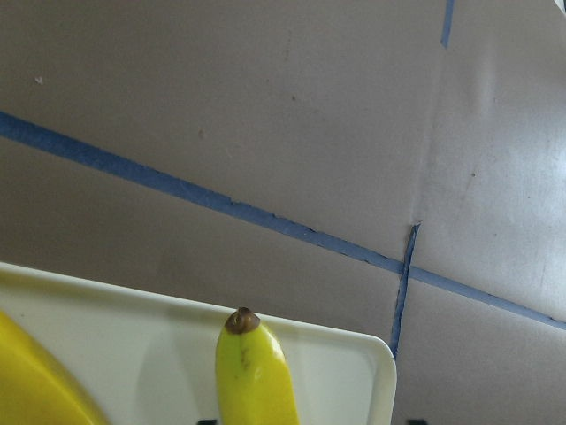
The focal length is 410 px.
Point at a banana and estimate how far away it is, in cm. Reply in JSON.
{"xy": [254, 385], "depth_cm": 18.7}
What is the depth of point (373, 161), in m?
0.31
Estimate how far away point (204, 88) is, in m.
0.23
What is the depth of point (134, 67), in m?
0.21
